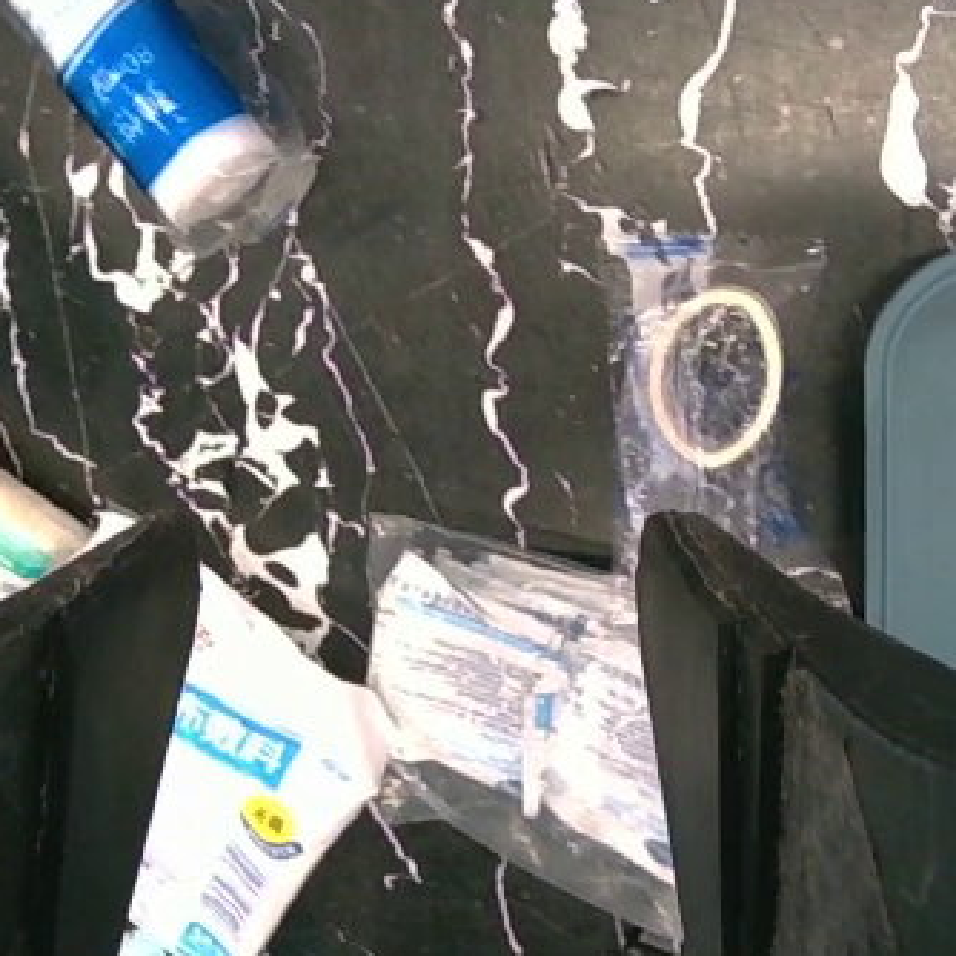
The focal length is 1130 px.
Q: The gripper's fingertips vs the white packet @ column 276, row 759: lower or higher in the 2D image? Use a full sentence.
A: In the 2D image, the gripper's fingertips appear higher than the white packet @ column 276, row 759.
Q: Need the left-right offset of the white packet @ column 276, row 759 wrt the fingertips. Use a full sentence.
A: The left-right offset of the white packet @ column 276, row 759 with respect to the end effector is 4.0 cm to the left.
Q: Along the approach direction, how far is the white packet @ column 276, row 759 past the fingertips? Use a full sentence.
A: The axial distance from the jaws to the white packet @ column 276, row 759 is 2.5 cm.
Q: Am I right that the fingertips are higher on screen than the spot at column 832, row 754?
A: Yes.
